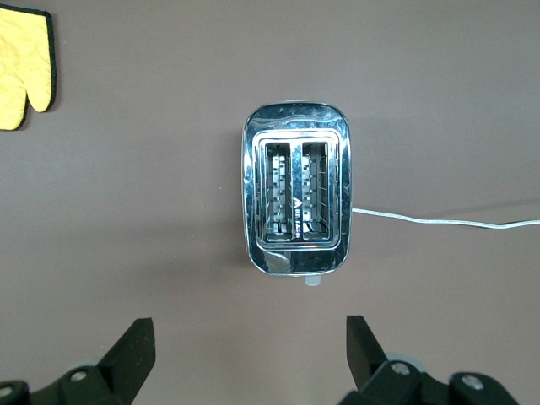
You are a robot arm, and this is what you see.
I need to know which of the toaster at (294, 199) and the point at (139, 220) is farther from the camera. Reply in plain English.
Of the toaster at (294, 199) and the point at (139, 220), the camera is farther from the point at (139, 220).
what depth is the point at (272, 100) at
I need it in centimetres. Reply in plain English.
The estimated depth of the point at (272, 100) from the camera is 62.5 cm.
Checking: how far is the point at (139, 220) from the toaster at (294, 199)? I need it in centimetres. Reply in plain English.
The 3D distance between the point at (139, 220) and the toaster at (294, 199) comes to 35.1 cm.
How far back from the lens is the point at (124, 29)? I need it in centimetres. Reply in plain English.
Looking through the camera, the point at (124, 29) is about 61.4 cm away.
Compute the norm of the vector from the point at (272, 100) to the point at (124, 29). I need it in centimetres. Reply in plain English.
As the crow flies, the point at (272, 100) to the point at (124, 29) is 31.2 cm.
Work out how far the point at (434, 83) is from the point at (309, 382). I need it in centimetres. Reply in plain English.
Between the point at (434, 83) and the point at (309, 382), the distance is 65.5 cm.
